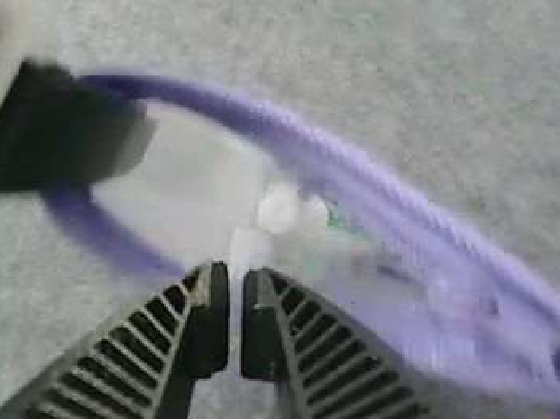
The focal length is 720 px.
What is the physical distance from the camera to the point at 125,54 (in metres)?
0.442

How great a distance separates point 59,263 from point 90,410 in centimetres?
27.1

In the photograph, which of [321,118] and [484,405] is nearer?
[484,405]

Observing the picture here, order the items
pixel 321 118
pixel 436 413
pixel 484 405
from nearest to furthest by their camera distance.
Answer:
pixel 436 413, pixel 484 405, pixel 321 118

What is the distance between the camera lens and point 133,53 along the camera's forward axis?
44.2 cm

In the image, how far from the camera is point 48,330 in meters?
0.328

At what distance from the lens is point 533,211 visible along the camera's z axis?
1.152 feet

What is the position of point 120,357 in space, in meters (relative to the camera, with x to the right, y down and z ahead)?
(-0.022, 0.020, 0.102)

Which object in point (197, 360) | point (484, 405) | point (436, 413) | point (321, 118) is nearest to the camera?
point (436, 413)

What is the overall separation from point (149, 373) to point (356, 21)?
1.255ft

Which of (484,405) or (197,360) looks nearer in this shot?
(197,360)

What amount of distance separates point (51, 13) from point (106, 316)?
0.239 metres

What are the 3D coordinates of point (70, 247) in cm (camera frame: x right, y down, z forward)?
(-10.2, 1.8, 35.5)

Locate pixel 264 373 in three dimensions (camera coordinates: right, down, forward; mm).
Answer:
(-3, 27, 123)

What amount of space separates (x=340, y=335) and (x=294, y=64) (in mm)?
334

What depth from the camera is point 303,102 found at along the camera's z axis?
406mm

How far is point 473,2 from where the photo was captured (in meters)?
0.453

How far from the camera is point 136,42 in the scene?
44.9cm

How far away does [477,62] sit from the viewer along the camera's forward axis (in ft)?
1.368

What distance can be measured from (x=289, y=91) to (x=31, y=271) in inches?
6.70

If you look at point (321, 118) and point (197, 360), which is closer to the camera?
point (197, 360)

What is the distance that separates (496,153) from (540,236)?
0.054 metres

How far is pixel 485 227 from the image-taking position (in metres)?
0.347
